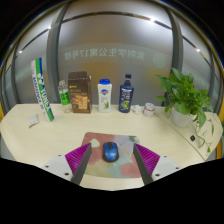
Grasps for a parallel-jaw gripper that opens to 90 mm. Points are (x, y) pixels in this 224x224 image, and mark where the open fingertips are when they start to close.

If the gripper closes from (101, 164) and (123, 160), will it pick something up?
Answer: No

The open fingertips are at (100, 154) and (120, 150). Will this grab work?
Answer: Yes

